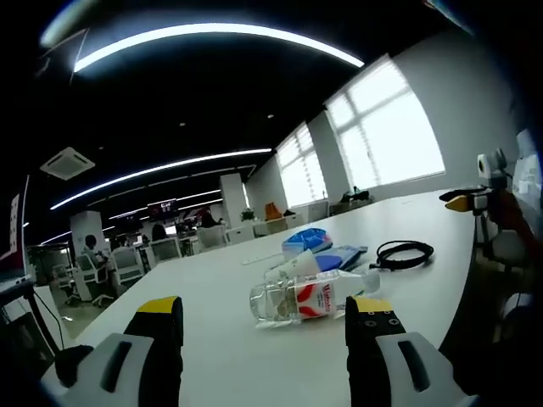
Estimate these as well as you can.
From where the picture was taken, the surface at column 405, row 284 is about 21 cm away.
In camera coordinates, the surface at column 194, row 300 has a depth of 36 cm.
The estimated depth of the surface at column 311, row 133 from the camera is 325 cm.
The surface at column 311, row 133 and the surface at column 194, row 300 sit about 357 cm from each other.
